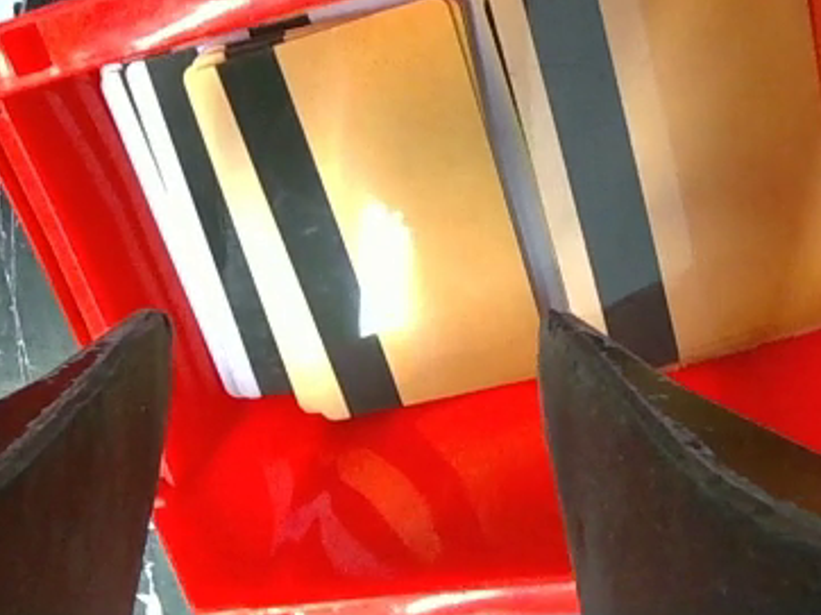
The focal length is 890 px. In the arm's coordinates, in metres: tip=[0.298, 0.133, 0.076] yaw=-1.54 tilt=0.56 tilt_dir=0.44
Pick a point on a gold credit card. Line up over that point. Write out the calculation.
Gold credit card: at (345, 139)
Where the gripper would land: (407, 243)
Offset right in the image ≈ -0.013 m
Offset up in the image ≈ 0.022 m
Image right, in the arm's axes = (cos(yaw), sin(yaw)) = (cos(-1.54), sin(-1.54)) = (0.031, -1.000)
Image up, in the arm's axes = (-sin(yaw), cos(yaw)) = (1.000, 0.031)
Move = offset right * image right + offset up * image up = -0.013 * (0.031, -1.000) + 0.022 * (1.000, 0.031) = (0.022, 0.014) m
Goal = tip + move = (0.298, 0.133) + (0.022, 0.014) = (0.320, 0.147) m
Length of the move = sqrt(0.022^2 + 0.014^2) = 0.026 m
Lined up before moving (within 0.02 m)? 0.026 >= 0.02, so no
